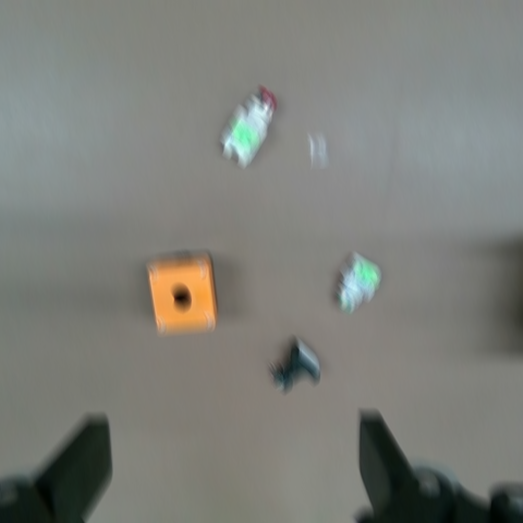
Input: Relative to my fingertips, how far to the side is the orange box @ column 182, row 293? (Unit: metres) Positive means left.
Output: 0.090
